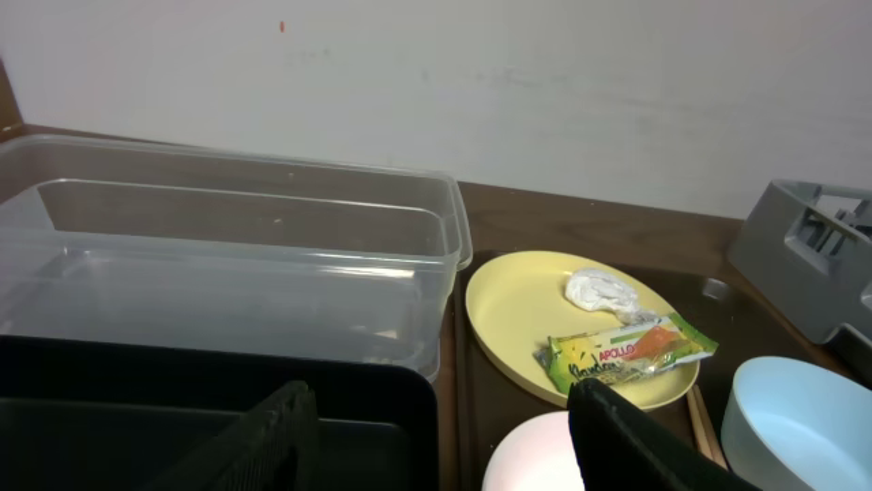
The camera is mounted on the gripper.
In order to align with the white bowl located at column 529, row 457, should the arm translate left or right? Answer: Right.
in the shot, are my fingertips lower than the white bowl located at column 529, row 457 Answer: No.
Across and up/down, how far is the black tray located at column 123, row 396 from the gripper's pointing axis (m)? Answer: Move the gripper 0.183 metres left and 0.118 metres down.
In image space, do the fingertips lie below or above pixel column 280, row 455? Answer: The fingertips appear above pixel column 280, row 455 in the photo.
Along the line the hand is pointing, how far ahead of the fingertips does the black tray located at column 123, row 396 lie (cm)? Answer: Estimated 11.9 centimetres.
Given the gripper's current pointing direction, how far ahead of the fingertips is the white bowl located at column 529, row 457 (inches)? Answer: 3.4 inches or so.
